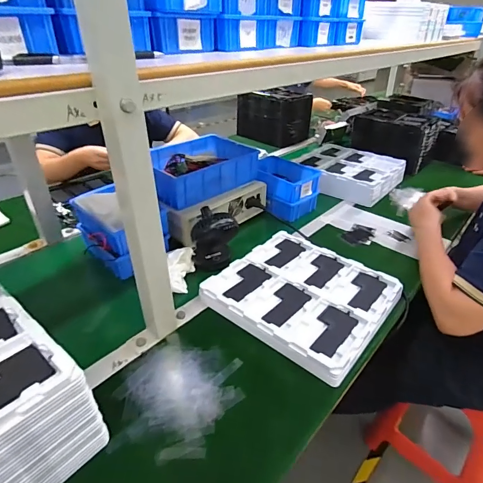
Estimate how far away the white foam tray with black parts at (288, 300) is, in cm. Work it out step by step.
Opposite edges: (211, 275), (353, 367)
True size ≈ 33.8 cm
Apparent size = √((353 − 211)² + (367 − 275)²) = 169 px
Focal length ≈ 350 px
Depth = focal length × true size ÷ apparent size = 350 × 33.8 ÷ 169 = 70.0 cm
